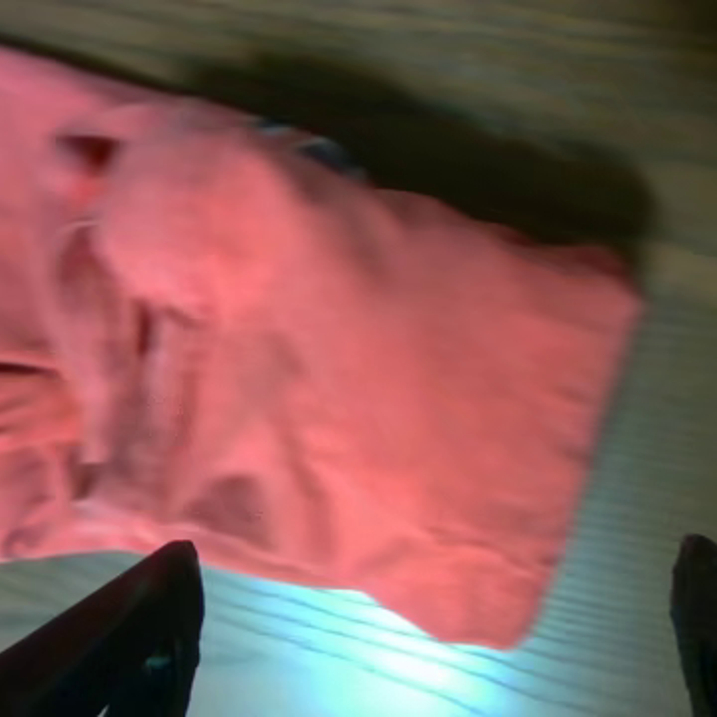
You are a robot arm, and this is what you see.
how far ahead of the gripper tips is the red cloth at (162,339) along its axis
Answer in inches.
5.0 in

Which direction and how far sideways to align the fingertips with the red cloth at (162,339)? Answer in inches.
left by 3.6 in

